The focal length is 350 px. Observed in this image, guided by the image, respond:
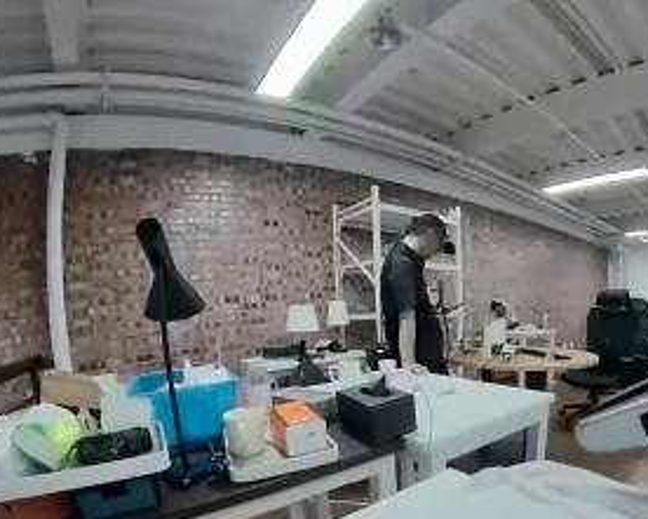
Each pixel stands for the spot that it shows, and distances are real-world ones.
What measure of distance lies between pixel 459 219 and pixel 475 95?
1.17 m

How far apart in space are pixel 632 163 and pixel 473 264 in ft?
7.65

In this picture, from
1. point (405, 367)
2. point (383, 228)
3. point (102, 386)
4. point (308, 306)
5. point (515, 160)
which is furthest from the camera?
point (515, 160)

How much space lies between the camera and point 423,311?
171.5cm

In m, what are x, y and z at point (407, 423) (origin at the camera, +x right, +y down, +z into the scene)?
(0.183, 0.369, 0.735)

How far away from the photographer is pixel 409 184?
3.79 m

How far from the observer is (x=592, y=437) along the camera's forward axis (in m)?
0.18

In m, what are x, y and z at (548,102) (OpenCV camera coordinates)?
(1.887, -1.563, 2.914)

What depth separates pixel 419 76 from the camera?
2.94 metres

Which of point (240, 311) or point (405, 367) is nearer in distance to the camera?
point (405, 367)

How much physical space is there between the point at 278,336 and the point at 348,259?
3.055 feet

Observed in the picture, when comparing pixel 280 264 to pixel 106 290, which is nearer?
pixel 106 290

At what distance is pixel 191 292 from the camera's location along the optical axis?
0.80 metres

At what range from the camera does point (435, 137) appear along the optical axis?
3990 mm

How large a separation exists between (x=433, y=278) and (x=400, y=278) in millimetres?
1931

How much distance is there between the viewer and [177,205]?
9.194 feet

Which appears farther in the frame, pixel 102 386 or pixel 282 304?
pixel 282 304

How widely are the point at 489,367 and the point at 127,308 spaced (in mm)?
2421

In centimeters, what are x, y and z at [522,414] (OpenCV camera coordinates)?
(57.1, 42.4, 85.2)

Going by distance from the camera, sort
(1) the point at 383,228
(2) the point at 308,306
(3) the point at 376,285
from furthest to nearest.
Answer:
(1) the point at 383,228 > (3) the point at 376,285 > (2) the point at 308,306

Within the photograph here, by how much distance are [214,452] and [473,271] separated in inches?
155.40

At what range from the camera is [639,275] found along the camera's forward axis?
183.46 inches

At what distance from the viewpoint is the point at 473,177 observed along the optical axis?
13.256ft
